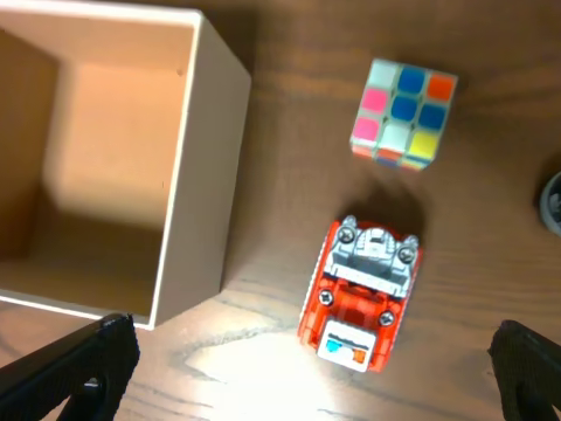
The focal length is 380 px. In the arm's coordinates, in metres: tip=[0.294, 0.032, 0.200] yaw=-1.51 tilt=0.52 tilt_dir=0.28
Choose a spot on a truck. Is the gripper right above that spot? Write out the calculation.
Truck: pixel (362, 291)
Spot straight below the gripper: (339, 282)
Offset right in the picture ~ 0.015 m
Offset up in the picture ~ -0.006 m
Picture right, in the arm's axes = (cos(yaw), sin(yaw)) = (cos(-1.51), sin(-1.51)) = (0.061, -0.998)
Picture up, in the arm's axes = (-sin(yaw), cos(yaw)) = (0.998, 0.061)
Move = offset right * picture right + offset up * picture up = 0.015 * (0.061, -0.998) + (-0.006) * (0.998, 0.061) = (-0.005, -0.015) m
Target = tip + move = (0.294, 0.032) + (-0.005, -0.015) = (0.289, 0.017) m
Distance to move = sqrt((-0.005)**2 + (-0.015)**2) = 0.016 m
Lined up (within 0.02 m)? 0.016 < 0.02, so yes
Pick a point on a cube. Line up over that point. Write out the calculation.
Cube: pixel (403, 114)
Spot straight below the gripper: (339, 282)
Offset right in the picture ~ 0.042 m
Offset up in the picture ~ 0.107 m
Picture right, in the arm's axes = (cos(yaw), sin(yaw)) = (cos(-1.51), sin(-1.51)) = (0.061, -0.998)
Picture up, in the arm's axes = (-sin(yaw), cos(yaw)) = (0.998, 0.061)
Move = offset right * picture right + offset up * picture up = 0.042 * (0.061, -0.998) + 0.107 * (0.998, 0.061) = (0.109, -0.035) m
Target = tip + move = (0.294, 0.032) + (0.109, -0.035) = (0.403, -0.003) m
Distance to move = sqrt(0.109**2 + (-0.035)**2) = 0.114 m
Already lined up (within 0.02 m)? 0.114 >= 0.02, so no
